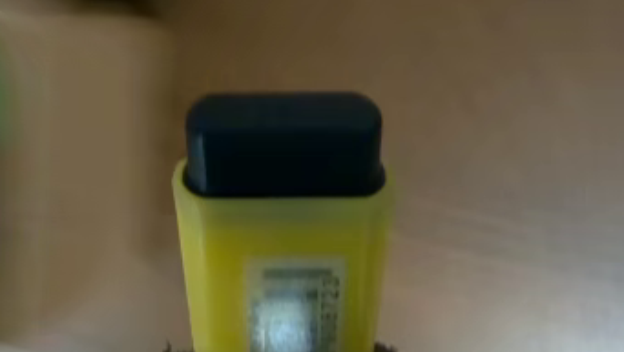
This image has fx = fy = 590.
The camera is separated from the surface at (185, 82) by 29.3 cm.
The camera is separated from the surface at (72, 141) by 24.7 cm.
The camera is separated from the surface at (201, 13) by 28.2 cm.
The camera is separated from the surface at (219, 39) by 28.4 cm.
